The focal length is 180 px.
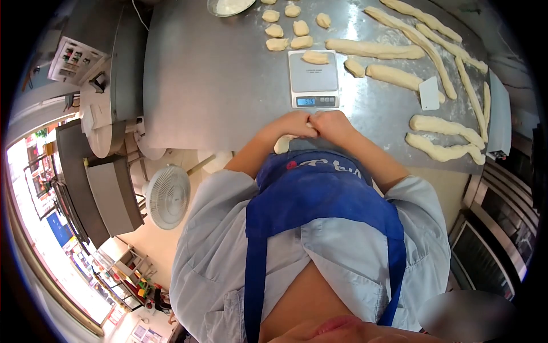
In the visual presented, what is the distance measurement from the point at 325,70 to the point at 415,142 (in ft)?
1.328

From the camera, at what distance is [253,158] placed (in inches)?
16.26

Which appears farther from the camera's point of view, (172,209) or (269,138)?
(172,209)

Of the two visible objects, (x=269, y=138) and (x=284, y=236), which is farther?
(x=269, y=138)

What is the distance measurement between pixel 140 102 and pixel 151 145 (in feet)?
0.718

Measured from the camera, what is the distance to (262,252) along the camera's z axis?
0.619 feet

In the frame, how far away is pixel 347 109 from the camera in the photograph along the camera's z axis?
51.3 centimetres

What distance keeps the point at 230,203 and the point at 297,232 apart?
17.0cm

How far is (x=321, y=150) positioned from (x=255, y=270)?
36.7cm

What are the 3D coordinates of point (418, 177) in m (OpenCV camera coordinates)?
(0.309, 0.021, 0.288)

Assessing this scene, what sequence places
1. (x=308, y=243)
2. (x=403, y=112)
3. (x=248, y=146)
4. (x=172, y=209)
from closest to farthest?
(x=308, y=243) → (x=248, y=146) → (x=403, y=112) → (x=172, y=209)

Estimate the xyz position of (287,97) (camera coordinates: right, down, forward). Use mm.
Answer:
(36, -226, 530)

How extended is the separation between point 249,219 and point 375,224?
162 millimetres

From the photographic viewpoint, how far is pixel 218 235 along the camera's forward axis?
0.243m

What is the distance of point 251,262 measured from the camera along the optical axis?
17.6cm

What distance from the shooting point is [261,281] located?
0.165m

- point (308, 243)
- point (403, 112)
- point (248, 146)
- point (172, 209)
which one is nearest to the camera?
point (308, 243)

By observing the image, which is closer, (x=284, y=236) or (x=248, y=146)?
(x=284, y=236)

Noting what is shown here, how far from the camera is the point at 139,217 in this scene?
122.8cm

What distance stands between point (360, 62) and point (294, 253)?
572mm

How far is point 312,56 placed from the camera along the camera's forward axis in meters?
0.423

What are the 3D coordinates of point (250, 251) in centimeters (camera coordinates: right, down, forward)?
(-2.9, 9.7, 18.7)

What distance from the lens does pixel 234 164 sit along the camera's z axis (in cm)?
40.0
